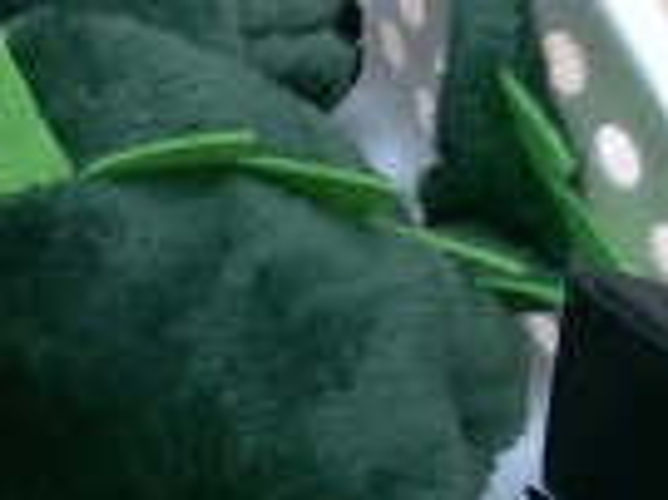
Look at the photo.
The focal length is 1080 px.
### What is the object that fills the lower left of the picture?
It is a dark green, furry plush item.

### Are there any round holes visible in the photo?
Yes, there are round holes in the pale surface near the top and right side.

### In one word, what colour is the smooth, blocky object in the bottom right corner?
Black

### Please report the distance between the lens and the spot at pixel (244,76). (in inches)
5.0 inches.

